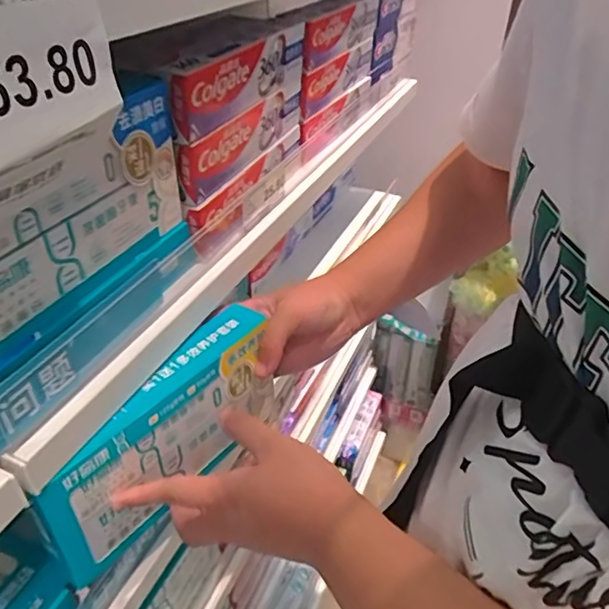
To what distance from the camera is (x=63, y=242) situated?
0.337 metres

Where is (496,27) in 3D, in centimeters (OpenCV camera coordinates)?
(33.7, -48.7, 95.7)

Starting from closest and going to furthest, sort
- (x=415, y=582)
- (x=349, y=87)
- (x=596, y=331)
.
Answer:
(x=596, y=331) < (x=415, y=582) < (x=349, y=87)

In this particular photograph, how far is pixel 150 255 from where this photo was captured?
1.366 feet

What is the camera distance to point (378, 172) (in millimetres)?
1054

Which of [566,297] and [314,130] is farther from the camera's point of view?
[314,130]

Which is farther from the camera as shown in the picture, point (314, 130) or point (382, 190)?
point (382, 190)

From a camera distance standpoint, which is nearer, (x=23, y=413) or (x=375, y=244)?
(x=23, y=413)

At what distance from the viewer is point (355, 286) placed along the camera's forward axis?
497mm

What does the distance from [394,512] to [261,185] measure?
32.0cm

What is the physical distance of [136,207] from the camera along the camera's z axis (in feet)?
1.289

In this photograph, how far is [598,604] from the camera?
234mm

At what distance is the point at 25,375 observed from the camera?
1.023 ft

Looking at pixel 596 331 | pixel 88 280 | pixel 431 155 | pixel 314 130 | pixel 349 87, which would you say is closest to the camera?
pixel 596 331

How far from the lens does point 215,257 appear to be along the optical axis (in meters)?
0.490

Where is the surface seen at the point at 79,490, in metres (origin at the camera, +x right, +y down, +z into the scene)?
(-0.148, 0.122, 0.359)

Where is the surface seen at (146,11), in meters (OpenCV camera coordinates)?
(-0.088, -0.163, 0.303)

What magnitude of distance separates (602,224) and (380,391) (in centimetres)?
122.7

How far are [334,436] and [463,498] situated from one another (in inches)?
35.72

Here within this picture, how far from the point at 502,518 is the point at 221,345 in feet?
0.809

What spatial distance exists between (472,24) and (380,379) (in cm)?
85.8

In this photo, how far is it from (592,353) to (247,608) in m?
0.821

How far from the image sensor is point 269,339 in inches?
18.49
